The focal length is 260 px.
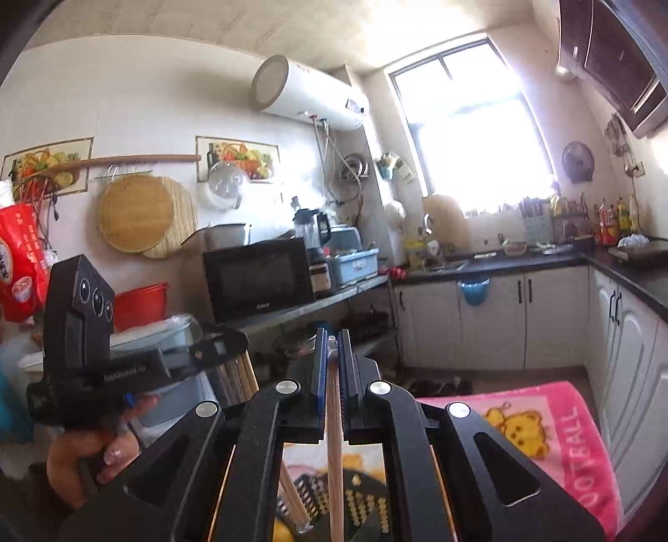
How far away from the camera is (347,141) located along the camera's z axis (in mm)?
1888

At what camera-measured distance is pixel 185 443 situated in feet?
0.172

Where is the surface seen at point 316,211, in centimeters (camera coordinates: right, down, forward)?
(-7.4, -30.8, 123.2)

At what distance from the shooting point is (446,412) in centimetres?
6.4

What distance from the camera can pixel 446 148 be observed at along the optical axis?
1807mm

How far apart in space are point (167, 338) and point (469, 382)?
1.595m

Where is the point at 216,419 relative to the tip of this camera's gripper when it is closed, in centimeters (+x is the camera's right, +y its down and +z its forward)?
(-3.4, 0.6, -6.9)

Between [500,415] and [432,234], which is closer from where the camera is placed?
[500,415]

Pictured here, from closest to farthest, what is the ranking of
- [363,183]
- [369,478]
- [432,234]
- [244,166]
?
1. [369,478]
2. [244,166]
3. [432,234]
4. [363,183]

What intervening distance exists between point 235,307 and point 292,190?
3.287 ft

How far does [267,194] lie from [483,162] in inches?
64.45

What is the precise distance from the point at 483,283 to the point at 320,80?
1.551m

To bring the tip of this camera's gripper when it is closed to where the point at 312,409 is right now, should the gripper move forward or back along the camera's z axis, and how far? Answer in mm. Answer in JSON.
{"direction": "back", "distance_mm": 57}

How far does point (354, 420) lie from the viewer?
0.223ft

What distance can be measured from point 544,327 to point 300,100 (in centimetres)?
193.4

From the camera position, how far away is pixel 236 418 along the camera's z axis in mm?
69

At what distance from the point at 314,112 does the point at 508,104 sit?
1.567m

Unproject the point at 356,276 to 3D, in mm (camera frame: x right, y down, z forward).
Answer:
(145, 11, 1468)

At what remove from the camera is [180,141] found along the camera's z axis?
3.414ft

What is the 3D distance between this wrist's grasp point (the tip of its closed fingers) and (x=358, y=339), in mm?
1389

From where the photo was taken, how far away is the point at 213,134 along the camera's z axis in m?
1.191

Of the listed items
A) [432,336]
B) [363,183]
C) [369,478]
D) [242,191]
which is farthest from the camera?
[363,183]

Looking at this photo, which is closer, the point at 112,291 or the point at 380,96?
the point at 112,291

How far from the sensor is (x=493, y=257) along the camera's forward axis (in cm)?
147.9

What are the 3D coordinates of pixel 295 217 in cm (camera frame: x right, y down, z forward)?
(-17.7, -28.0, 123.5)

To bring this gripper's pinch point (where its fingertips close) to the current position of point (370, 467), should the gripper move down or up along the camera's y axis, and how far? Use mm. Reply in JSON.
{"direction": "down", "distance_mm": 325}

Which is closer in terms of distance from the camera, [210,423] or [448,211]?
[210,423]
